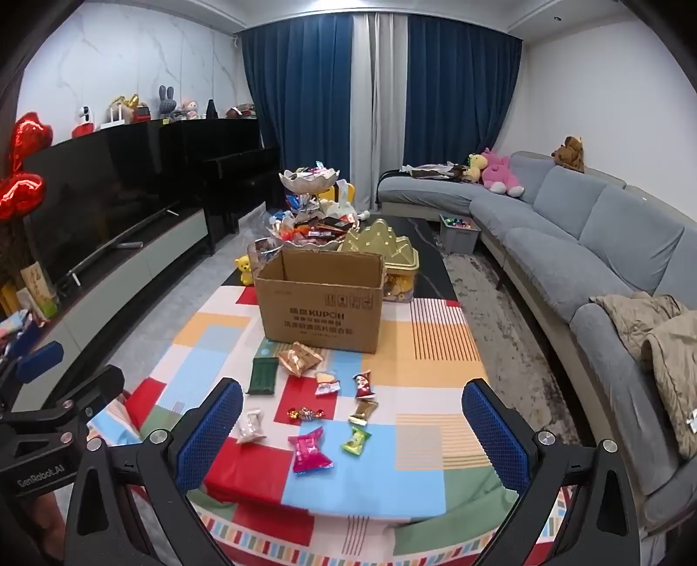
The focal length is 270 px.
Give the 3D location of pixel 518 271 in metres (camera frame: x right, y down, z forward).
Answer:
(0.850, -0.144, 1.185)

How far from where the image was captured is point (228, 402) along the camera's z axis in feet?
0.29

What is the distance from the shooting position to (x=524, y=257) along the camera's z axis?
1053mm

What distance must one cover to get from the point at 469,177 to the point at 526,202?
60.3 centimetres

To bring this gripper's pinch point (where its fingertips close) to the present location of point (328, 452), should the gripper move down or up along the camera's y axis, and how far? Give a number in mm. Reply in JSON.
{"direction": "down", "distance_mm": 191}

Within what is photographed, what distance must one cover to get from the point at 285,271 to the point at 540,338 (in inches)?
48.52

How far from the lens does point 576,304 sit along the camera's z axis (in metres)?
0.71

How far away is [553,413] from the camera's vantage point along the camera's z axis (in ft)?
2.46

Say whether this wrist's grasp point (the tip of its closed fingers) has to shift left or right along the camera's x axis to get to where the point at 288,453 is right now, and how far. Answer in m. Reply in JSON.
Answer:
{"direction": "left", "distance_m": 0.097}

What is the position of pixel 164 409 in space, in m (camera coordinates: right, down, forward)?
(-0.355, 0.206, 0.385)

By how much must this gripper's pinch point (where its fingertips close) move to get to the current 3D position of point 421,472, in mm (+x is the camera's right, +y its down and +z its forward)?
(99, 214, 193)

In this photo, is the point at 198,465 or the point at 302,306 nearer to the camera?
the point at 198,465

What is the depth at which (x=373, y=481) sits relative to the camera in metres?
0.32

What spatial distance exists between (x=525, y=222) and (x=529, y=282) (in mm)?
492

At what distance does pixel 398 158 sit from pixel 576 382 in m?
2.60

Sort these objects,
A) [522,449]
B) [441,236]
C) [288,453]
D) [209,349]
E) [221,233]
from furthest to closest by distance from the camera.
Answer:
[221,233] → [441,236] → [209,349] → [288,453] → [522,449]

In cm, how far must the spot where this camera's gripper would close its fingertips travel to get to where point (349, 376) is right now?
36.8

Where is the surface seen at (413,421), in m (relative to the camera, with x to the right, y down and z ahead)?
(0.100, 0.198, 0.400)

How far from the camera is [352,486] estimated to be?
0.31 metres

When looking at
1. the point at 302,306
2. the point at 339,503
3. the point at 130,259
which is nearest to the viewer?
the point at 339,503

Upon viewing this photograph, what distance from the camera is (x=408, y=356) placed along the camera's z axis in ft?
1.72

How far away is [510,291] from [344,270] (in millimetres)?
1291

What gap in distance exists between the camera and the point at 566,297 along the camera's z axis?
752 mm

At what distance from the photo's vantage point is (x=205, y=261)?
5.943 feet

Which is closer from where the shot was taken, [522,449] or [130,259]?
[522,449]

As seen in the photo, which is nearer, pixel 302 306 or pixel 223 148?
pixel 302 306

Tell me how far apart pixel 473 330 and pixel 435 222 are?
121.6 centimetres
